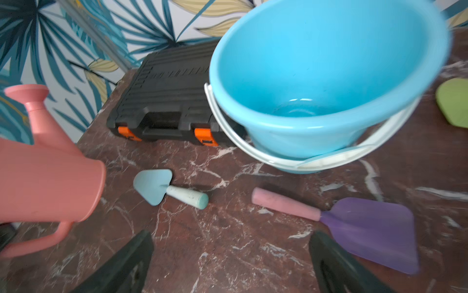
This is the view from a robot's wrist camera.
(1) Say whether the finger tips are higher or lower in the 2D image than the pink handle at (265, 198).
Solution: lower
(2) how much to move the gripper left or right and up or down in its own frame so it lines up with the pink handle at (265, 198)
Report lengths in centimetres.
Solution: right: 5.5; down: 10.1
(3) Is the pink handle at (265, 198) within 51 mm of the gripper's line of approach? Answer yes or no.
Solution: no
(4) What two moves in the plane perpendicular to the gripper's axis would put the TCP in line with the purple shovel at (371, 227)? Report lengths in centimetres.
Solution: right: 19.1; down: 10.6
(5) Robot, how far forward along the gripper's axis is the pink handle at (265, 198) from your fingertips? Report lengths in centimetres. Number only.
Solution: 13.6
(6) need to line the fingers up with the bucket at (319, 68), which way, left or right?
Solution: right
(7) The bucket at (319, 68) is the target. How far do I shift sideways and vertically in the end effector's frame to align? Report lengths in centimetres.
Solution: right: 15.5; up: 7.0
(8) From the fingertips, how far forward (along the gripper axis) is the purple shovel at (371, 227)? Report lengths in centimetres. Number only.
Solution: 9.1
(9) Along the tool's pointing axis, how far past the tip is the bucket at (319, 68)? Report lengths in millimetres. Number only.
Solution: 253
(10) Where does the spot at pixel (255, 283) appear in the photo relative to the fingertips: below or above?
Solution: below
